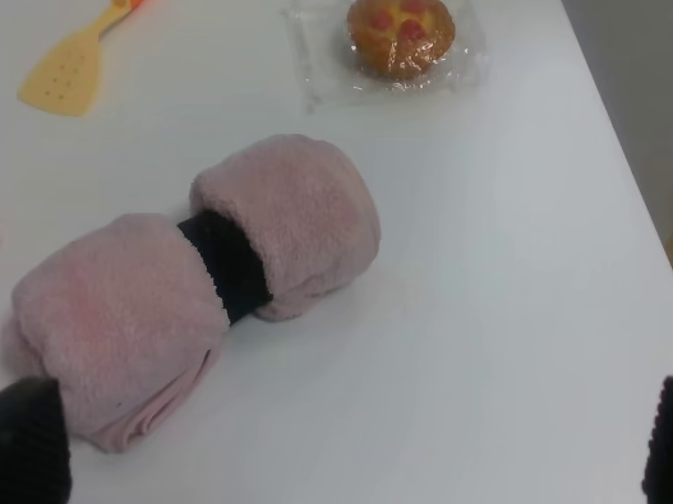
Question: Give the depth of the yellow spatula @ [69, 61] relative to the camera. (Unit: cm)
Answer: 53 cm from the camera.

Question: what depth is the wrapped pastry @ [401, 29] at
(Unit: cm)
Answer: Around 53 cm.

Question: How far does the towel @ [192, 285] lie from the point of view of this shot (cm)?
Answer: 35 cm or so.

Question: What's the depth of the spot at pixel [63, 202] in this frame (cm)?
Answer: Maybe 46 cm.

Question: distance from camera to the spot at pixel [465, 422] (cm)?
Answer: It's 39 cm away.

Question: Give me the depth of the spot at pixel [323, 197]. (Unit: cm)
Answer: Approximately 38 cm.

Question: camera to the spot at pixel [107, 451] distance pls
(Unit: cm)
Answer: The spot at pixel [107, 451] sits about 37 cm away.

